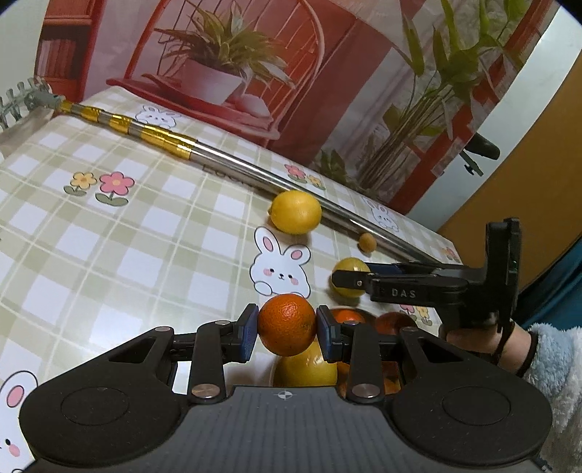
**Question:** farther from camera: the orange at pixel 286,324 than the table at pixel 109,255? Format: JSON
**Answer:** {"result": false}

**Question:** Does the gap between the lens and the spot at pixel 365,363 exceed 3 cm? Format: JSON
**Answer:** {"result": true}

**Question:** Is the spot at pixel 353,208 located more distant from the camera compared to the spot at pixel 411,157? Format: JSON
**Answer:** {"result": false}

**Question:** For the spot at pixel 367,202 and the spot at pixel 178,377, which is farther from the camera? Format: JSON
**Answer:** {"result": "spot at pixel 367,202"}

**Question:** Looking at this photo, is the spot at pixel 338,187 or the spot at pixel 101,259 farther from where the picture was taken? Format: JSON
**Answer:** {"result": "spot at pixel 338,187"}

